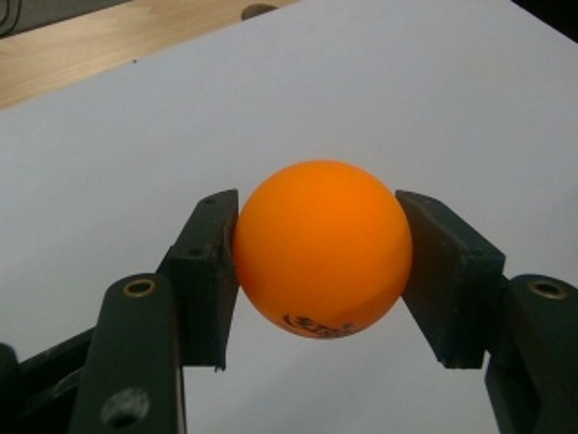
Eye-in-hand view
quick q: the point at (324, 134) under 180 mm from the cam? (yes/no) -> no
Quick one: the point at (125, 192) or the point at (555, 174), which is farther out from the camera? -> point at (555, 174)
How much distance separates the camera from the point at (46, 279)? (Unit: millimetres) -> 211
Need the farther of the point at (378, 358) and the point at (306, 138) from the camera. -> point at (306, 138)
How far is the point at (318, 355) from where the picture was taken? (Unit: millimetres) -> 213
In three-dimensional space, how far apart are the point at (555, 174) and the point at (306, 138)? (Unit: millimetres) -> 199
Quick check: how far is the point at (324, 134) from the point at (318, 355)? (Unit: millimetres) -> 161
